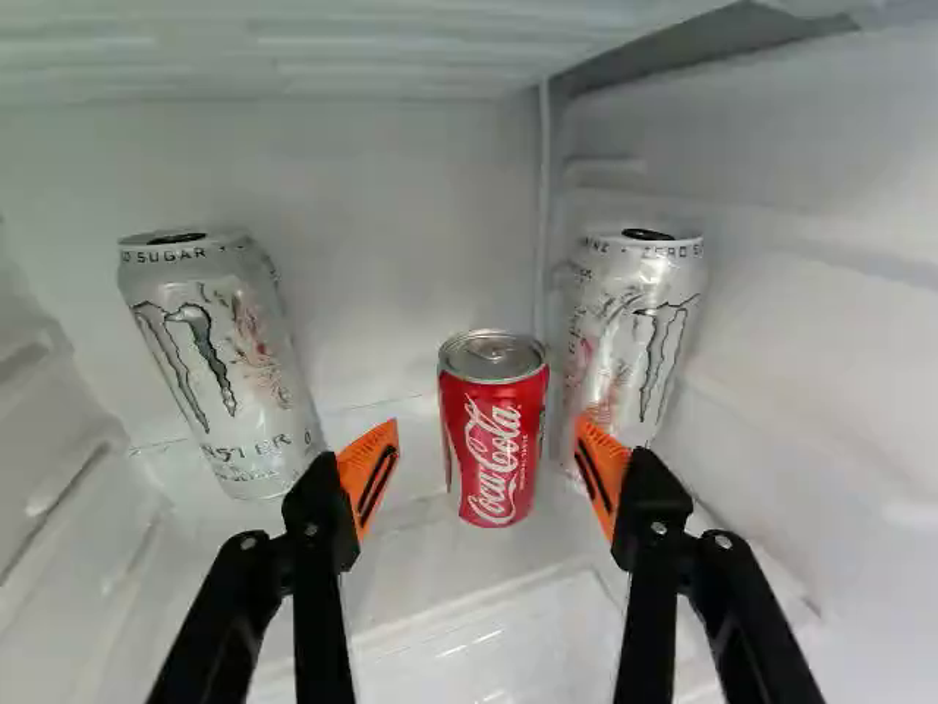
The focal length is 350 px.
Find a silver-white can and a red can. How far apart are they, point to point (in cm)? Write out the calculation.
Silver-white can: at (229, 360), depth ≈ 17.2 cm
Red can: at (513, 439), depth ≈ 16.8 cm
Difference in the image plane ≈ 14.6 cm
Depth difference = 17.2 - 16.8 = 0.4 cm
Straight-line distance = √(difference in the image plane² + depth difference²) = √(14.6² + 0.4²) = 14.6 cm
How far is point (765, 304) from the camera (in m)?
0.158
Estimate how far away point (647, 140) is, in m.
0.201
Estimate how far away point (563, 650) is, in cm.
29.6
